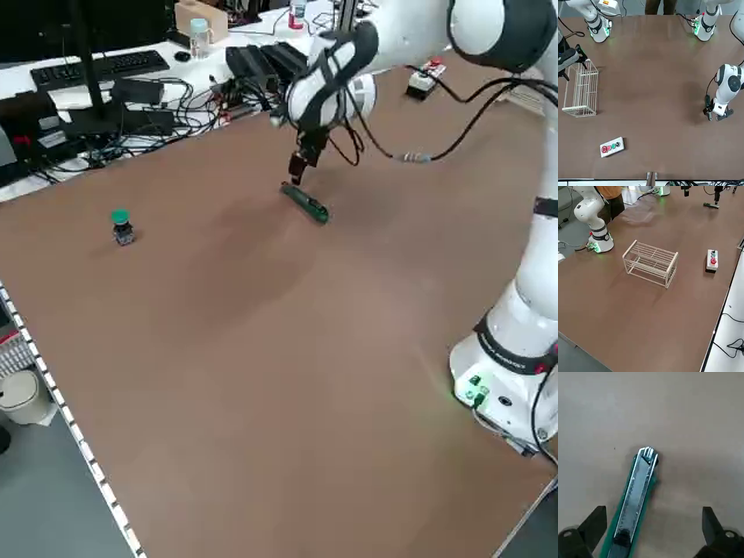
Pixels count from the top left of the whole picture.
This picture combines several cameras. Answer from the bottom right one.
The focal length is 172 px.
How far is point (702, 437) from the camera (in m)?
0.19
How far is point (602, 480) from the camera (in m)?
0.20
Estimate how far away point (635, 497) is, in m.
0.18
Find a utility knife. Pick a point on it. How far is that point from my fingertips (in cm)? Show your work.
Where the fingertips would meet: at (655, 510), depth: about 15.6 cm
Utility knife: at (635, 498), depth: about 18.2 cm
Ahead = object depth - fingertip depth = 18.2 - 15.6 = 2.6 cm
Right of the fingertips: about -2.2 cm
Down from the fingertips: about -0.4 cm
Distance = sqrt(ahead^2 + right^2 + down^2) = sqrt(2.6^2 + (-2.2)^2 + (-0.4)^2) = 3.4 cm
